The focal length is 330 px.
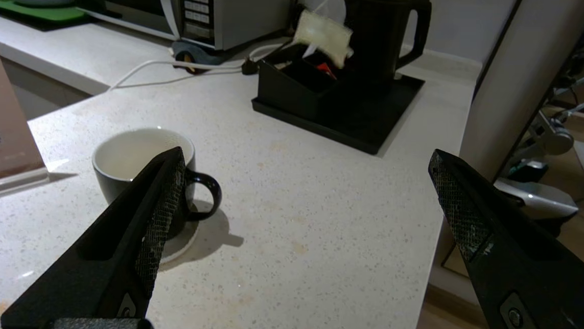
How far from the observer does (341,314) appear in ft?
1.015

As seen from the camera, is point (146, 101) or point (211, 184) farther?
point (146, 101)

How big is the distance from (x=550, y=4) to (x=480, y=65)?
0.170 meters

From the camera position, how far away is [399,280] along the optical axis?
1.148 ft

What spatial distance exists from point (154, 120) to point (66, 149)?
13.7 cm

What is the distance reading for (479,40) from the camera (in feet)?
2.735

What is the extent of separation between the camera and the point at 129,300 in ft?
0.232

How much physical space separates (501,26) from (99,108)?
872mm

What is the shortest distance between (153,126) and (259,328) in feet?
1.221

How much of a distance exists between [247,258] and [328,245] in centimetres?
9.3

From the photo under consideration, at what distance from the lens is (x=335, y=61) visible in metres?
0.649

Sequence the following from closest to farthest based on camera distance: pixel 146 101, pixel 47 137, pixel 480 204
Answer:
1. pixel 480 204
2. pixel 47 137
3. pixel 146 101

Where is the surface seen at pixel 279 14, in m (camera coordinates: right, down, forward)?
(-0.038, -0.412, 0.935)

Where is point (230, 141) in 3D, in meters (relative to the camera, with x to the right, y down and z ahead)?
(-0.098, -0.035, 0.519)

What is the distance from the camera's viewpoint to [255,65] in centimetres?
74.1

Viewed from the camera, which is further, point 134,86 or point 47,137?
point 134,86

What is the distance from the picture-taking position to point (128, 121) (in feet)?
1.750

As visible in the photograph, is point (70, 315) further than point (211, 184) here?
No

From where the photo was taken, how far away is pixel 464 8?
0.820m

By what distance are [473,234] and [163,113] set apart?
0.551 m

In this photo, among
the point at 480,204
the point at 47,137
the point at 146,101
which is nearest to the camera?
the point at 480,204

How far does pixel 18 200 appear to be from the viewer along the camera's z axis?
1.223ft

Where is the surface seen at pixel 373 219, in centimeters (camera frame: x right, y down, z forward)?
(10.0, 6.9, 41.9)
